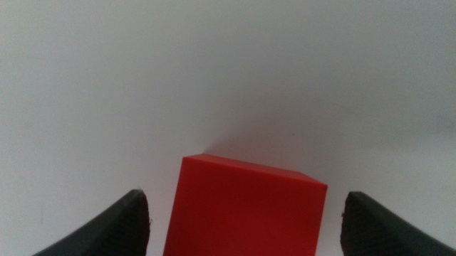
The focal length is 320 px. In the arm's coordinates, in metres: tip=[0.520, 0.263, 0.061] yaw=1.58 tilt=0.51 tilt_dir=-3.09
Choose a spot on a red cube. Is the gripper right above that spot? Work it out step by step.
Red cube: pixel (246, 207)
Going straight down, the gripper lands at: (243, 216)
Gap right in the picture ~ 0.001 m
Gap up in the picture ~ 0.004 m
Picture right, in the arm's axes = (cos(yaw), sin(yaw)) = (cos(1.58), sin(1.58)) = (-0.009, 1.000)
Picture up, in the arm's axes = (-sin(yaw), cos(yaw)) = (-1.000, -0.009)
Move = gap right * picture right + gap up * picture up = 0.001 * (-0.009, 1.000) + 0.004 * (-1.000, -0.009) = (-0.004, 0.001) m
New position = tip + move = (0.520, 0.263) + (-0.004, 0.001) = (0.516, 0.264) m
Length of the move = sqrt((-0.004)**2 + 0.001**2) = 0.004 m
Lined up (within 0.02 m)? 0.004 < 0.02, so yes
